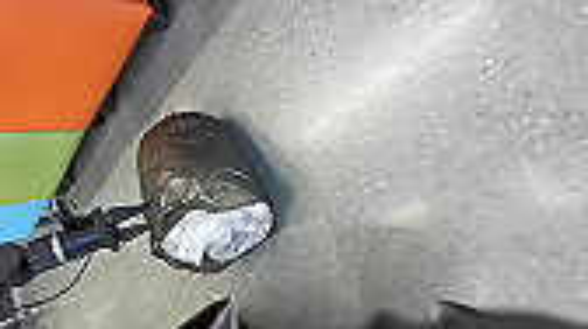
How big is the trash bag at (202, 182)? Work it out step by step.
Actual size ≈ 36.5 cm
Opposite edges: (192, 114), (217, 270)
Apparent size = √((217 − 192)² + (270 − 114)²) = 158 px
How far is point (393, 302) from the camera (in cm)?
55.0
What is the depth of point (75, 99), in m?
0.944
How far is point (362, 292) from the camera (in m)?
0.587
